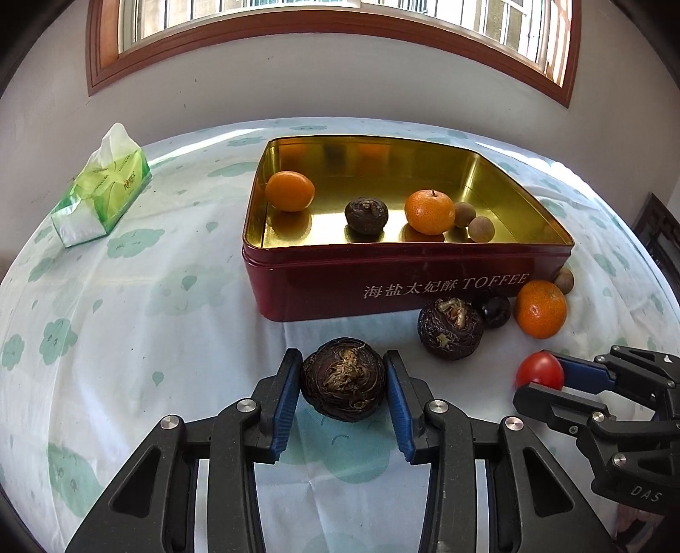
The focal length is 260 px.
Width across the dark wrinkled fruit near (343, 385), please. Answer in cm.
3.6 centimetres
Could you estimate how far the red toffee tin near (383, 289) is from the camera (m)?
0.136 metres
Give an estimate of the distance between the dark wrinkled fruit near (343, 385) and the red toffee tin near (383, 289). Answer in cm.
5.8 centimetres
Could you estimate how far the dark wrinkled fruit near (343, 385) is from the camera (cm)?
9.7 centimetres
